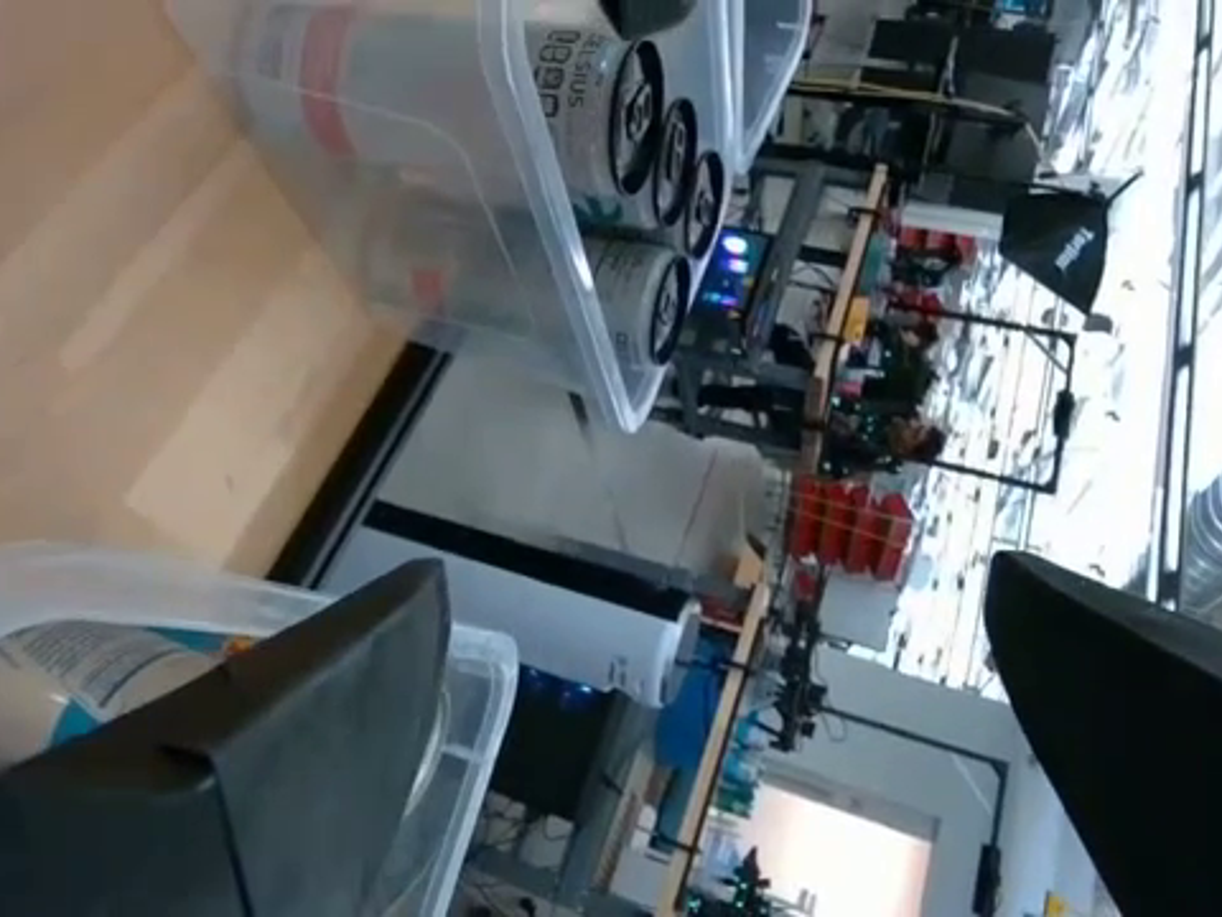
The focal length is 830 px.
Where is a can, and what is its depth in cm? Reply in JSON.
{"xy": [640, 268], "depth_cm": 36.5}
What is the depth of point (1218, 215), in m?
4.25
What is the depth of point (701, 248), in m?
0.41
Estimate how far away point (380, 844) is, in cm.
8.8
